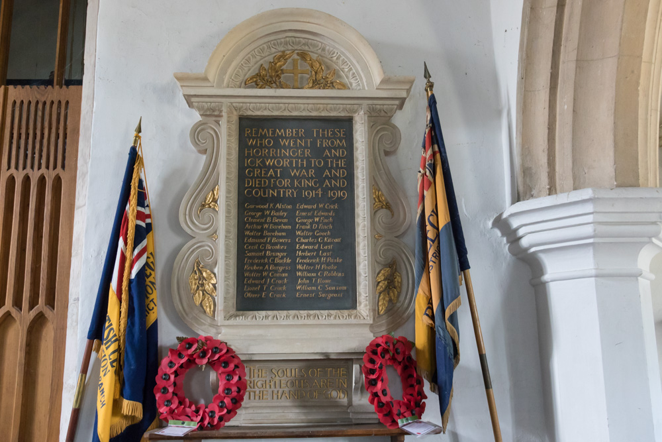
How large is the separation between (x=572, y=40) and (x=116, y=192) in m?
2.49

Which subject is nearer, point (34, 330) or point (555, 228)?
point (555, 228)

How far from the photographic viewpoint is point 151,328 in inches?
100

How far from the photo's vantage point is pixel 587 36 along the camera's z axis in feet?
8.48

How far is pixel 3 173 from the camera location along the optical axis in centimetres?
319

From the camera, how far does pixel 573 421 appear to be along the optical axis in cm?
242

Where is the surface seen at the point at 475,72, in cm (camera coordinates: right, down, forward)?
(85, -88, 310)

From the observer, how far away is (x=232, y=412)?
2.31 metres

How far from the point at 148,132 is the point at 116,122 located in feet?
0.60

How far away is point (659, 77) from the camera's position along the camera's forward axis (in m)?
2.55

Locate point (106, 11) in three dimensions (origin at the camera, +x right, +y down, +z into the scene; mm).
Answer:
(-1293, -1207, 3027)

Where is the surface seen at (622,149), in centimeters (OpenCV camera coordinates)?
(139, -34, 250)

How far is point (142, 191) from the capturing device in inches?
105

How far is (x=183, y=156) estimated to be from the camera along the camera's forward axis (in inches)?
114

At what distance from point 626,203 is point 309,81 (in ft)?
5.58

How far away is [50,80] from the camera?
3566 mm

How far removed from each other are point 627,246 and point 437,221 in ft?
2.81

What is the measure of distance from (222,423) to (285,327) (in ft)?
1.78

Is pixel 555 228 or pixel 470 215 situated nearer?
pixel 555 228

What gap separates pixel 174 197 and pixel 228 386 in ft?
3.52

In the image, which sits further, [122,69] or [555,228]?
[122,69]
